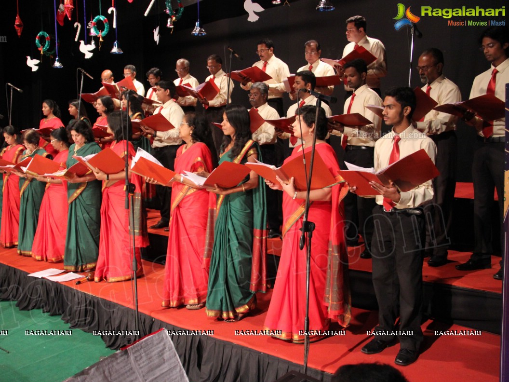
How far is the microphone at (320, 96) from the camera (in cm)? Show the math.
Opposite edges: (298, 89), (336, 102)
Physical size across the view ≈ 17.2 cm
Size in the image = √((336 - 298)² + (102 - 89)²) = 40 px
Focal length ≈ 450 px
Distance from the camera = focal length · physical size / size in the image = 450 · 17.2 / 40 = 193.5 cm
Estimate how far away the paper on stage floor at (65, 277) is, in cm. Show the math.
Opposite edges: (46, 278), (84, 276)
Physical size across the view ≈ 35.2 cm
Size in the image = √((84 - 46)² + (278 - 276)²) = 38 px
Distance from the camera = focal length · physical size / size in the image = 450 · 35.2 / 38 = 416.8 cm
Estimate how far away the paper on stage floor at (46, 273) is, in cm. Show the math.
Opposite edges: (29, 276), (63, 269)
Physical size across the view ≈ 33.1 cm
Size in the image = √((63 - 29)² + (276 - 269)²) = 35 px
Distance from the camera = focal length · physical size / size in the image = 450 · 33.1 / 35 = 425.6 cm
